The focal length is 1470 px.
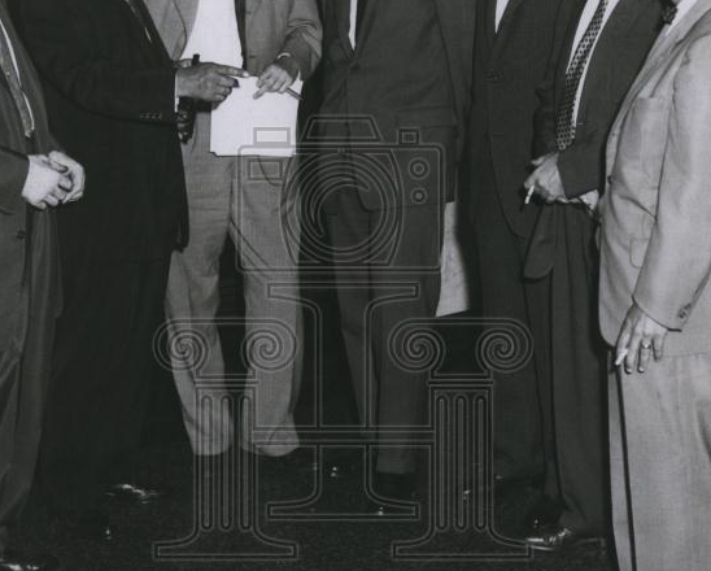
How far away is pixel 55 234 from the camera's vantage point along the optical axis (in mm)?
3279

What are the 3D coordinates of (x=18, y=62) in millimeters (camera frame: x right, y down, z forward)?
(-720, -476, 3120)

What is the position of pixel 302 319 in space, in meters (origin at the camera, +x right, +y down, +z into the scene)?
(-0.15, 0.10, 4.17)

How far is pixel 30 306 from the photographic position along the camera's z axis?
3178mm

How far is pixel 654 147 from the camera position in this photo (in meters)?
2.75

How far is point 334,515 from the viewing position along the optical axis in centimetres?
382

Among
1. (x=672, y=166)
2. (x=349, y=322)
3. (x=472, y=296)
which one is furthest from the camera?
(x=472, y=296)

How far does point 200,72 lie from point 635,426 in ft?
4.76

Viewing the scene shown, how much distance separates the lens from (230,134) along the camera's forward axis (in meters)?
3.81

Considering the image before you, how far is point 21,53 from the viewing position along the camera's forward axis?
314 cm

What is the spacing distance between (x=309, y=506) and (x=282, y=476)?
0.21 m

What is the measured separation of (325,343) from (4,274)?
188 cm

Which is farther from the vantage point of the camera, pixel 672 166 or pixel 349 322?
pixel 349 322

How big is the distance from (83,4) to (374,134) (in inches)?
32.0

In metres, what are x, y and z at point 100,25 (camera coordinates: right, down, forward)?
(-0.61, -0.62, 3.50)

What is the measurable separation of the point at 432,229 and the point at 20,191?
1.29 metres

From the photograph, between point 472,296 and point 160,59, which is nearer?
point 160,59

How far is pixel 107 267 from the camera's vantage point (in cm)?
366

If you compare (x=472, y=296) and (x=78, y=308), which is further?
(x=472, y=296)

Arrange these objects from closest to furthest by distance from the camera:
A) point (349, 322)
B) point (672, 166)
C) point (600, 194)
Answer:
point (672, 166)
point (600, 194)
point (349, 322)

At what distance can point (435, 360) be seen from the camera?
397cm

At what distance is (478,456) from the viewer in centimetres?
403

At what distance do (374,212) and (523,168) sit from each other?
0.43m
